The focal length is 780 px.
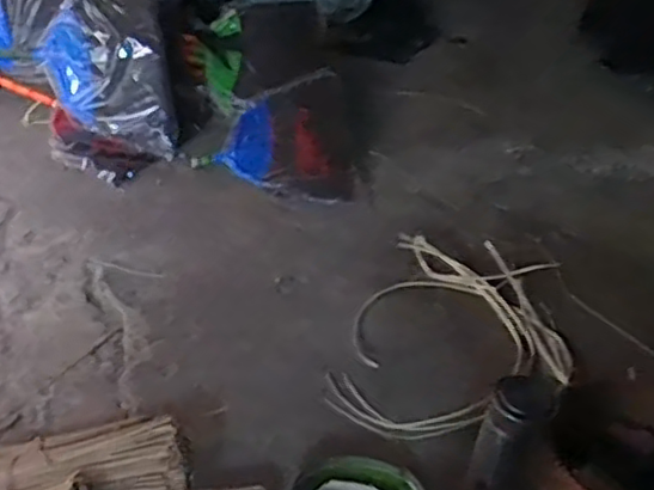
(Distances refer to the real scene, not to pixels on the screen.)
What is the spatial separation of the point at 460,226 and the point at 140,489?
888mm

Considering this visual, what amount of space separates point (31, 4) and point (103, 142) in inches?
15.92

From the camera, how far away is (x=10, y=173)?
152.5 centimetres

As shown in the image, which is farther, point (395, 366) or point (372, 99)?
point (372, 99)

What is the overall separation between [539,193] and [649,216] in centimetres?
19.6

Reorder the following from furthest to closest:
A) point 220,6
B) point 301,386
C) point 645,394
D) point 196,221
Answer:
1. point 220,6
2. point 196,221
3. point 301,386
4. point 645,394

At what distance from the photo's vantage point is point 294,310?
1185 millimetres

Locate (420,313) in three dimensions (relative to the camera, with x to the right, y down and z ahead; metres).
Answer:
(0.143, 0.108, 1.231)

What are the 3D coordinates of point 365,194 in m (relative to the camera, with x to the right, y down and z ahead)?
(0.074, -0.101, 1.579)

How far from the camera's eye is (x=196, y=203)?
1456mm

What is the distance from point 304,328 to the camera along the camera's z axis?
1.160 meters

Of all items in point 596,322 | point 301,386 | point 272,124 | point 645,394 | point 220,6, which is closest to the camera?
point 645,394

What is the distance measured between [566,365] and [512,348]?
0.083m

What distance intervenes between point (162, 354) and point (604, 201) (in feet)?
2.864

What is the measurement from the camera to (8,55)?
1682mm

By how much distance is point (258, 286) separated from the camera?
131.2 centimetres

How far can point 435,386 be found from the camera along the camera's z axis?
108.1 centimetres

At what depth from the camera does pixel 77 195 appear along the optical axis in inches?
56.47

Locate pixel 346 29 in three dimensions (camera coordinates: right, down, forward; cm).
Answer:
(4.7, -58.8, 215.6)

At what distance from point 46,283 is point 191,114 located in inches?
23.63

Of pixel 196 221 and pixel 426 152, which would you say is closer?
pixel 196 221

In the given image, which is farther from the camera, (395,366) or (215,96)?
(215,96)

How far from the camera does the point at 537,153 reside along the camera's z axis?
167.9cm
